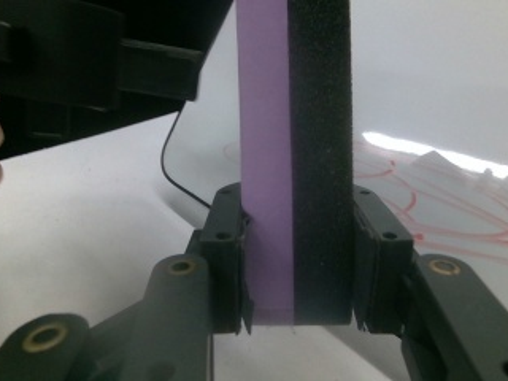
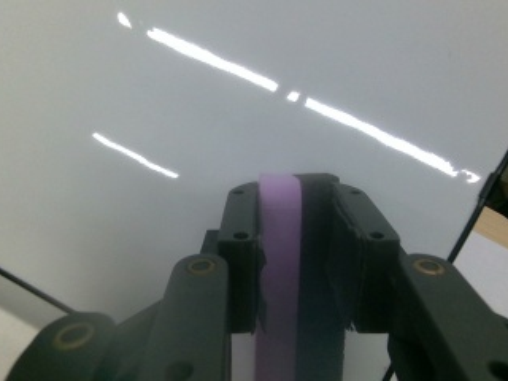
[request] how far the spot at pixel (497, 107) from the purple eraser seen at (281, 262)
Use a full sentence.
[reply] The distance from the spot at pixel (497, 107) to the purple eraser seen at (281, 262) is 12.1 cm.
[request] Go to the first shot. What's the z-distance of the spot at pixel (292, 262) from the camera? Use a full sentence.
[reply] The distance from the camera to the spot at pixel (292, 262) is 7.7 cm.
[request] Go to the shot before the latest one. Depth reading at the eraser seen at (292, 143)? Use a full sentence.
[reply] From where the picture was taken, the eraser seen at (292, 143) is about 7.5 cm away.
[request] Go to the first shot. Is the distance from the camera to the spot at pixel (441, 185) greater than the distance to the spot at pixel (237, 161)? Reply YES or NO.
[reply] NO
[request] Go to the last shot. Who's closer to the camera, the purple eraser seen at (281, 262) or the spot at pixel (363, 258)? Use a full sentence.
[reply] Of the purple eraser seen at (281, 262) and the spot at pixel (363, 258), the shallower in depth is the spot at pixel (363, 258).
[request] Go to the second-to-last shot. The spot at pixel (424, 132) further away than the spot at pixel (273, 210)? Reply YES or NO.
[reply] YES
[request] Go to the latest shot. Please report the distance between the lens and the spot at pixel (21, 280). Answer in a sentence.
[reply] The distance from the camera to the spot at pixel (21, 280) comes out to 16.6 cm.
